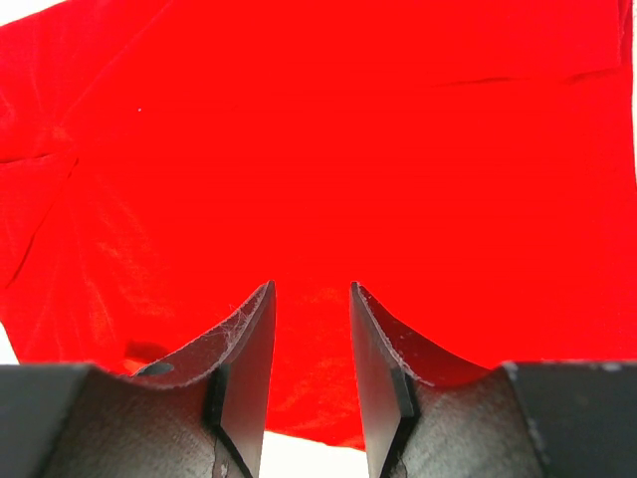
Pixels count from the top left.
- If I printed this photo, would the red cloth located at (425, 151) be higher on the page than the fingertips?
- yes
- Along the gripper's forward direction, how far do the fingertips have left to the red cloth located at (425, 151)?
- 96 millimetres
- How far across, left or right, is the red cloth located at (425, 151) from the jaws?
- 63 millimetres right
